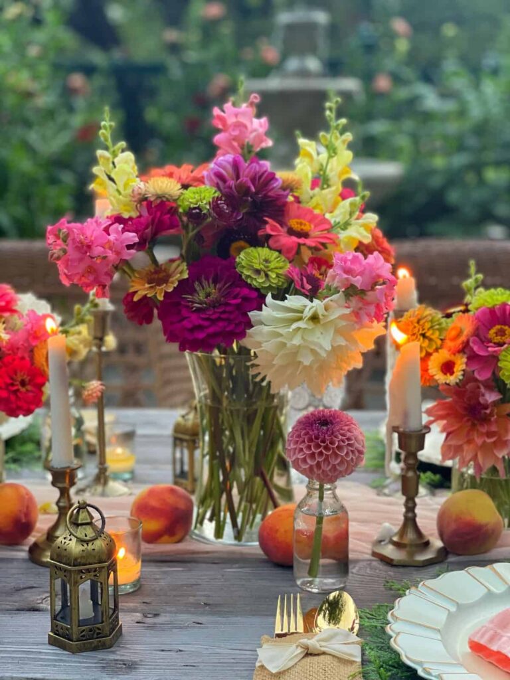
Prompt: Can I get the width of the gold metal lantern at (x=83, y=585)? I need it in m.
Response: Around 0.07 m across.

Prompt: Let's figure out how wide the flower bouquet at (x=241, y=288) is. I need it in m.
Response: 0.35 m or so.

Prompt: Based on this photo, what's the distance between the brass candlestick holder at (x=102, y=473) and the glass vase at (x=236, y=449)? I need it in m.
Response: Around 0.26 m, point to point.

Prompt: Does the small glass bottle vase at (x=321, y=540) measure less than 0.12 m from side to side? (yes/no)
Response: yes

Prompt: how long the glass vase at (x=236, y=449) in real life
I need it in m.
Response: close to 0.22 m

